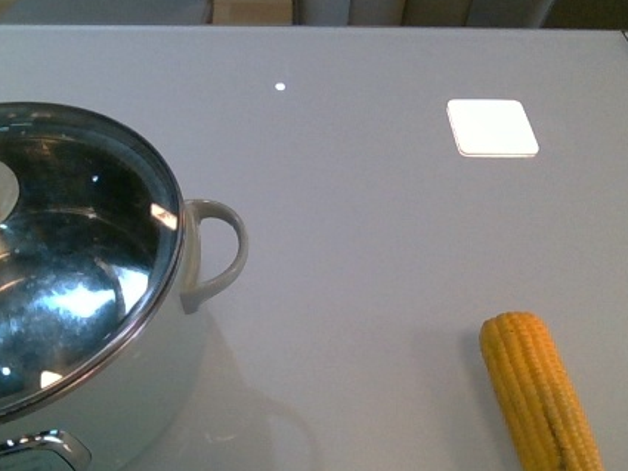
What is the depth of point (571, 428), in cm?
36.5
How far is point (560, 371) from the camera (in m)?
0.39
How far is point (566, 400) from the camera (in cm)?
37.4
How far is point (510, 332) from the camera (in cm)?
40.8
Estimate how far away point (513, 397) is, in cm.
38.8
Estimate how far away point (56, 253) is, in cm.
30.0
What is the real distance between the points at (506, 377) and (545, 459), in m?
0.06
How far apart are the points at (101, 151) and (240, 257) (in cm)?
13.2
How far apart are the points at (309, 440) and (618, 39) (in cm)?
76.8
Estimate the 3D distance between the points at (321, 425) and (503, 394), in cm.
13.0
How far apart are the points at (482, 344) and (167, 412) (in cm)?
23.4
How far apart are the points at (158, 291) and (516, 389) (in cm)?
25.0
